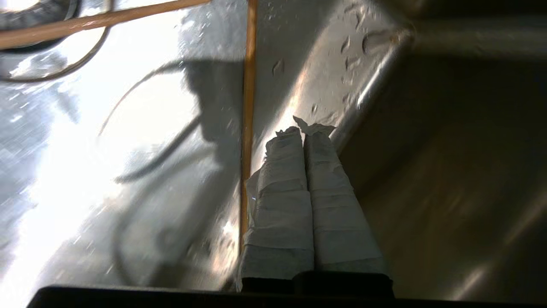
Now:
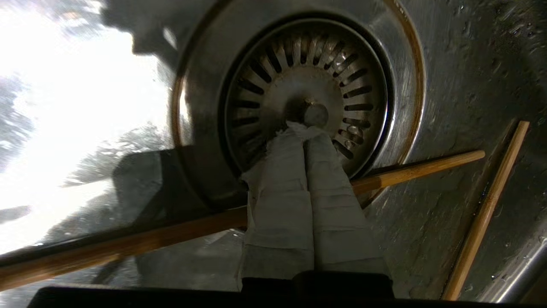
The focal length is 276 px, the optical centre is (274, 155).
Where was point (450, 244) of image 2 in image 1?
[223, 103]
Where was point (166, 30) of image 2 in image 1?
out of view
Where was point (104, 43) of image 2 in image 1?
out of view
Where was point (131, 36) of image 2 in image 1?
out of view
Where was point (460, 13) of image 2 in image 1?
out of view
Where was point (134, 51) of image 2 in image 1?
out of view
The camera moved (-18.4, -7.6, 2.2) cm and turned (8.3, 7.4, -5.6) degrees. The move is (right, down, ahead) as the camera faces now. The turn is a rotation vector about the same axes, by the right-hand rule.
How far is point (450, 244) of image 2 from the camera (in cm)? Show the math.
In image 1: (223, 103)
Lens distortion: small
Corrected for the turn = (223, 103) rotated by (-8.3, -7.4, 5.6) degrees = (190, 136)
Disparity in x = 190 - 450 = -260 px
Pixels from centre = 190 - 274 = -84 px
Depth = (focal length * move right - pixels from centre * move ahead) / disparity = (276 * (-18.4) - (-84) * 2.2) / (-260) = (-5078.4 - (-184.8)) / (-260) = -4893.6 / (-260) = 18.8 cm
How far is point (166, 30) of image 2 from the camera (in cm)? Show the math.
In image 1: out of view, so can't triangulate
Depth by eye ≈ 9.8 cm
